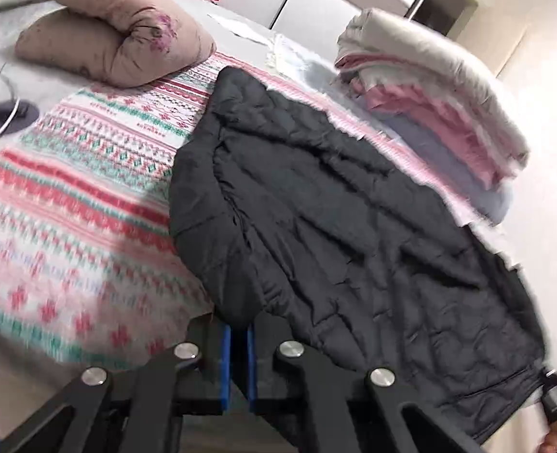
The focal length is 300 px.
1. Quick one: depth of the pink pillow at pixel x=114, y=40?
Roughly 0.305 metres.
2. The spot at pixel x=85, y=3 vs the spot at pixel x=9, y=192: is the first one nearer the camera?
No
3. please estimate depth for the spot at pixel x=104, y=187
About 0.240 metres from the camera.
